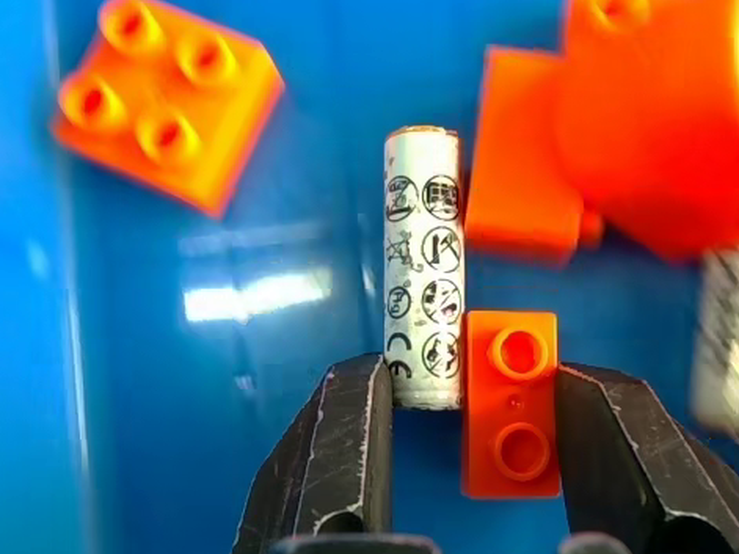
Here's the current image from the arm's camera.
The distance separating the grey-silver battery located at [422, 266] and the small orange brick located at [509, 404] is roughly 28mm.
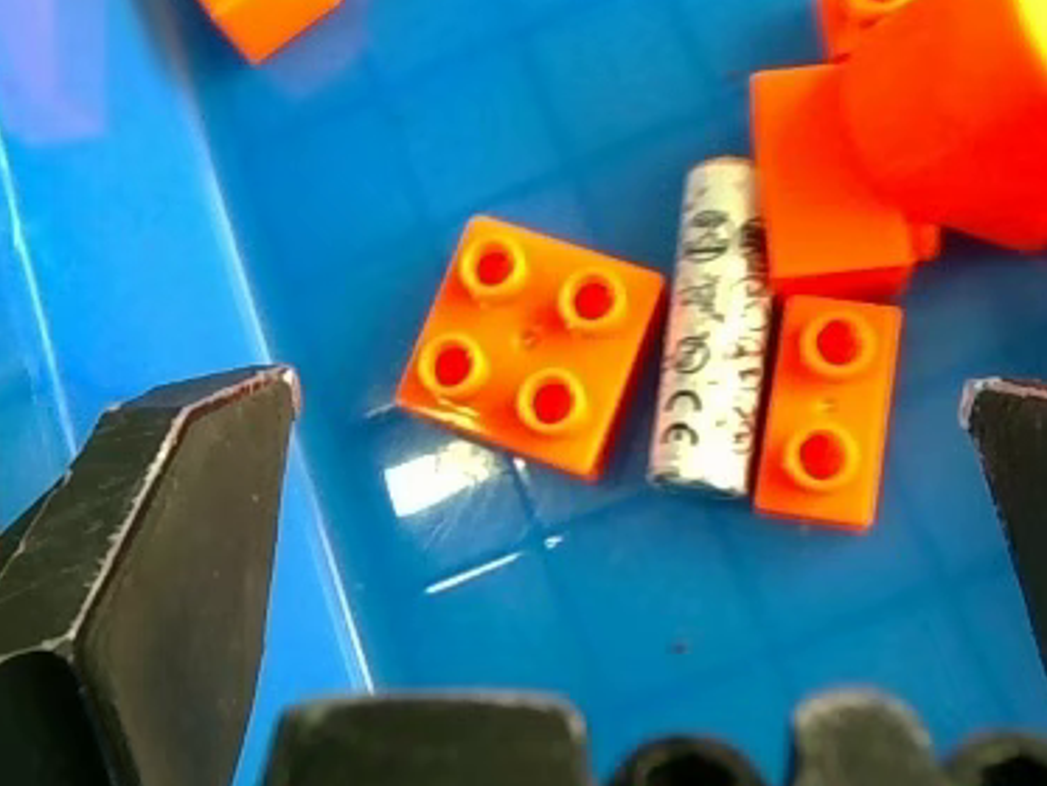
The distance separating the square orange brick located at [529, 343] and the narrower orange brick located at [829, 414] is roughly 42mm.
